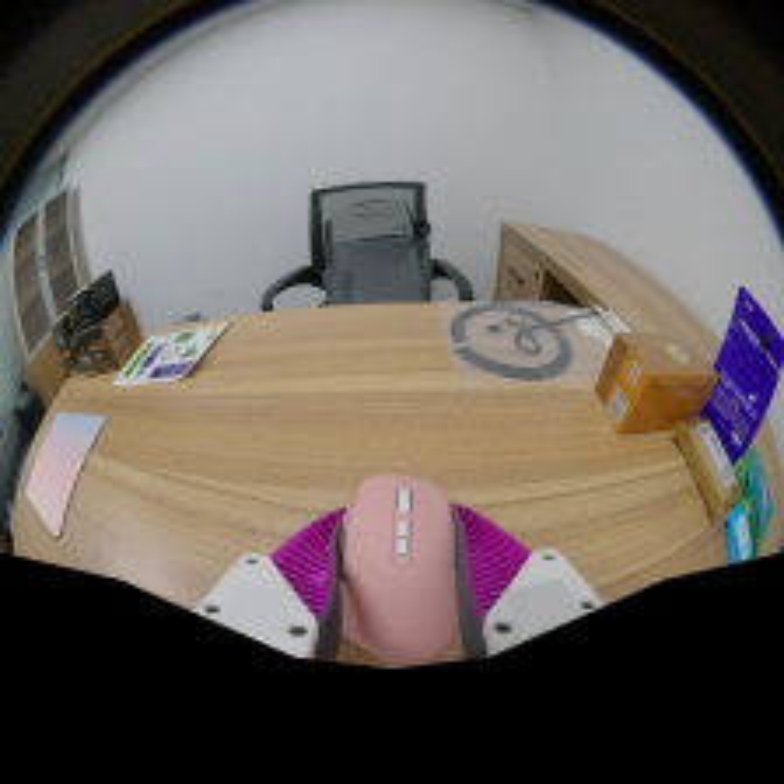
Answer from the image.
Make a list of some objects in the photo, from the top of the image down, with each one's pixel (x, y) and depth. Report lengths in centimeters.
black office chair: [372, 225], 88.1 cm
gray backpack: [376, 250], 88.4 cm
wooden cabinet: [526, 274], 83.2 cm
transparent plastic bag: [488, 341], 35.1 cm
green white booklet: [162, 358], 37.1 cm

